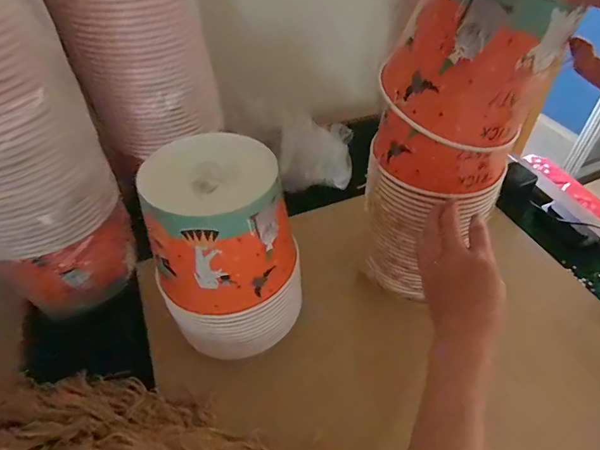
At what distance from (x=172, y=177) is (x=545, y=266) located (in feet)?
1.81

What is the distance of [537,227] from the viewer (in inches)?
24.31

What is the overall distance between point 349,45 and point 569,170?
5.535ft

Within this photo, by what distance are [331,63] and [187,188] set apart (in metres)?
0.58

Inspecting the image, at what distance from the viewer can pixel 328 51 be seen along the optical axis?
0.82 m

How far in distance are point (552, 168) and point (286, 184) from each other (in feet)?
2.53

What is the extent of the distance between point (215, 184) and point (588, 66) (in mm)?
347

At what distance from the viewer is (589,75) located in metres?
0.30

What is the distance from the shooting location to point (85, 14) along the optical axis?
0.44 m

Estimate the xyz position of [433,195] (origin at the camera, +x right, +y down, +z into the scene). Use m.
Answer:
(0.146, -0.032, 0.404)

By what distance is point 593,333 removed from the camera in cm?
47.7

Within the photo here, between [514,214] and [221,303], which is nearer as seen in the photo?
[221,303]

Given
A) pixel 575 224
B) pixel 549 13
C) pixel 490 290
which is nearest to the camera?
pixel 549 13

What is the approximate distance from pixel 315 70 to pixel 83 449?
2.475ft

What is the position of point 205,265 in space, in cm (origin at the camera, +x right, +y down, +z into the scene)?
(-8.8, 3.8, 37.7)

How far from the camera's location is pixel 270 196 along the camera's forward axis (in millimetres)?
374

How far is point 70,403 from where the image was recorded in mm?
418

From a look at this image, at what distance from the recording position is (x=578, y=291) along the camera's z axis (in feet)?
1.72

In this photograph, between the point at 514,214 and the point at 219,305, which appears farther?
the point at 514,214

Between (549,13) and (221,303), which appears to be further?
(221,303)

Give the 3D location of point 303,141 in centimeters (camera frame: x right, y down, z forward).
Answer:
(0.9, -14.4, 66.4)

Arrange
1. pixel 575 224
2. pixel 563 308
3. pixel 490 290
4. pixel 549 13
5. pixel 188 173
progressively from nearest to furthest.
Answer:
pixel 549 13 < pixel 490 290 < pixel 188 173 < pixel 563 308 < pixel 575 224

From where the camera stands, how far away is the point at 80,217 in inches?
18.13
